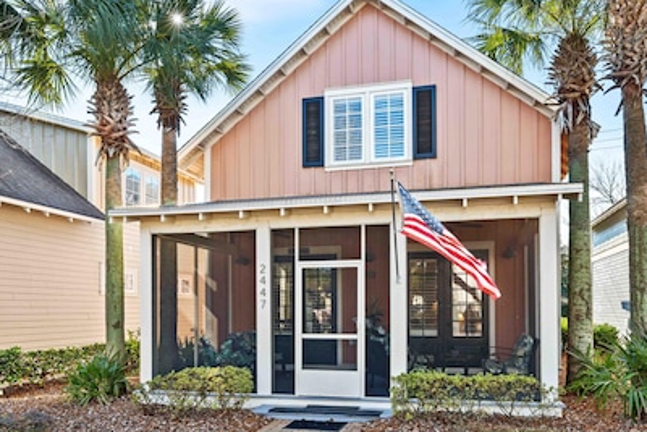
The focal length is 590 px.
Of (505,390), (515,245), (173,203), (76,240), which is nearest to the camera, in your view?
(505,390)

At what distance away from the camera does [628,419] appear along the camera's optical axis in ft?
23.4

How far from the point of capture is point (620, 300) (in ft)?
61.4

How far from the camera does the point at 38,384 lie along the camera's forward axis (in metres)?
11.5

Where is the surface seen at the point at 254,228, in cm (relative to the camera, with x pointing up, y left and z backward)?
(-21, 106, -928)

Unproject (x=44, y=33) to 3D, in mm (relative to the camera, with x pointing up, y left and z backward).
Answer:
(2850, 4350, -9677)

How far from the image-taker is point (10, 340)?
11822 mm

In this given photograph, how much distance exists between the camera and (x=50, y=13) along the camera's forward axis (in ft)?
30.9

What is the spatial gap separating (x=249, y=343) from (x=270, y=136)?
3.83 metres

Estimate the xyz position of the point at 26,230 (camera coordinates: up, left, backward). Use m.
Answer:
(-0.31, 5.99, -12.37)

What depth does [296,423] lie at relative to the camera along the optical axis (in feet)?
25.8

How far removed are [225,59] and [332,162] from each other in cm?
314

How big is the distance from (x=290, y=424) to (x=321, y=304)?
1921 millimetres

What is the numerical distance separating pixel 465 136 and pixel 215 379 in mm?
5538

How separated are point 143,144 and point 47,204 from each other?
4.07 metres

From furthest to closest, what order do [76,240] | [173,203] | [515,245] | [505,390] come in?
[76,240]
[173,203]
[515,245]
[505,390]

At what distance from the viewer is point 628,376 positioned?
7304mm

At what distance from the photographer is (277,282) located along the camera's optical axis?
9.17m

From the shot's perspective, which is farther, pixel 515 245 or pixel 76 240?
pixel 76 240

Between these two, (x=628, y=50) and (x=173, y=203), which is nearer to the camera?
(x=628, y=50)

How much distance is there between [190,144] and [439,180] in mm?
4699

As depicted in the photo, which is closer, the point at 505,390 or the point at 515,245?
the point at 505,390

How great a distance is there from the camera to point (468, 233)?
370 inches
